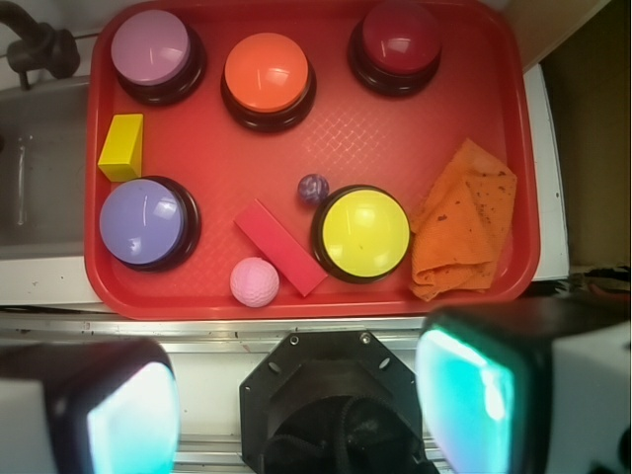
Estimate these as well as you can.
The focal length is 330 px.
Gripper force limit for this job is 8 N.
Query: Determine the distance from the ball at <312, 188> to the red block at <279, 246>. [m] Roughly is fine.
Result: 0.06
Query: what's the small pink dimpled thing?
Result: It's a pink ball that looks like a golf ball.
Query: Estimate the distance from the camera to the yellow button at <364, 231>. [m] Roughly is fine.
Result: 0.26
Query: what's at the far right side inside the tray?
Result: folded orange cloth
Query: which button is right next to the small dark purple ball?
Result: The yellow button is next to the small dark purple ball.
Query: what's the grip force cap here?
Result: 8 N
